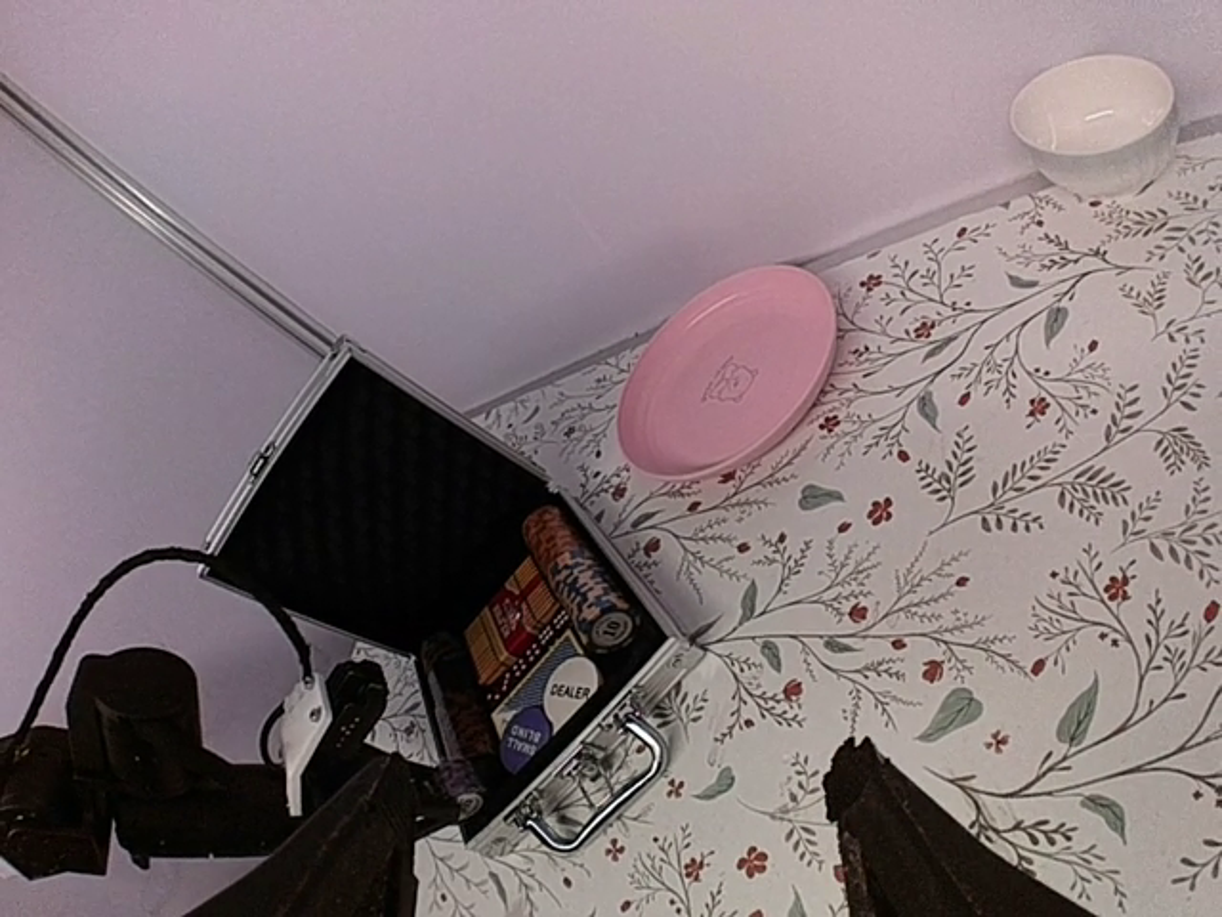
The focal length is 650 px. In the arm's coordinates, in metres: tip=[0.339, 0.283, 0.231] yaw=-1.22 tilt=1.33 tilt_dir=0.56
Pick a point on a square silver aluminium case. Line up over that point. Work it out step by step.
Square silver aluminium case: pixel (592, 778)
Going straight down, the gripper lands at: (969, 861)
Offset right in the picture ≈ -0.209 m
Offset up in the picture ≈ 0.099 m
Picture right, in the arm's axes = (cos(yaw), sin(yaw)) = (cos(-1.22), sin(-1.22)) = (0.344, -0.939)
Picture up, in the arm's axes = (-sin(yaw), cos(yaw)) = (0.939, 0.344)
Move = offset right × picture right + offset up × picture up = -0.209 × (0.344, -0.939) + 0.099 × (0.939, 0.344) = (0.021, 0.230) m
Goal = tip + move = (0.339, 0.283) + (0.021, 0.230) = (0.360, 0.513) m
Length of the move = √(0.021² + 0.230²) = 0.231 m
Lined up before the move (within 0.02 m)? 0.231 ≥ 0.02, so no
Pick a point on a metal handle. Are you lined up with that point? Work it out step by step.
Metal handle: pixel (631, 725)
Going straight down, the gripper lands at: (969, 861)
Offset right in the picture ≈ -0.157 m
Offset up in the picture ≈ 0.115 m
Picture right, in the arm's axes = (cos(yaw), sin(yaw)) = (cos(-1.22), sin(-1.22)) = (0.344, -0.939)
Picture up, in the arm's axes = (-sin(yaw), cos(yaw)) = (0.939, 0.344)
Move = offset right × picture right + offset up × picture up = -0.157 × (0.344, -0.939) + 0.115 × (0.939, 0.344) = (0.054, 0.187) m
Goal = tip + move = (0.339, 0.283) + (0.054, 0.187) = (0.393, 0.470) m
Length of the move = √(0.054² + 0.187²) = 0.195 m
Lined up (within 0.02 m)? 0.195 ≥ 0.02, so no
